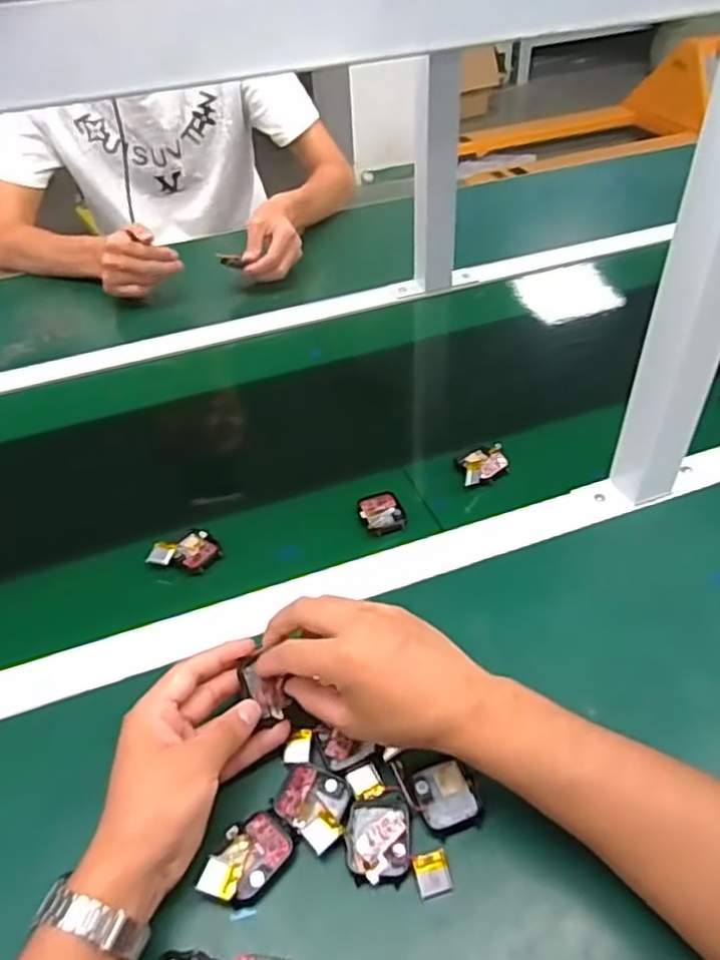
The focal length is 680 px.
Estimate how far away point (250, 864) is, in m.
0.394
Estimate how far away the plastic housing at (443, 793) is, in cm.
42.8
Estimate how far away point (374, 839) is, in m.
0.402
